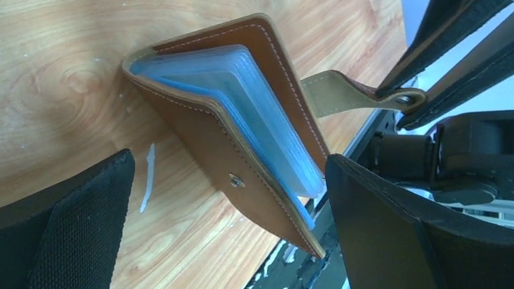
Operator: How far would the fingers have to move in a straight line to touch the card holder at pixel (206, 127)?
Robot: I'd put it at 0.8 inches.
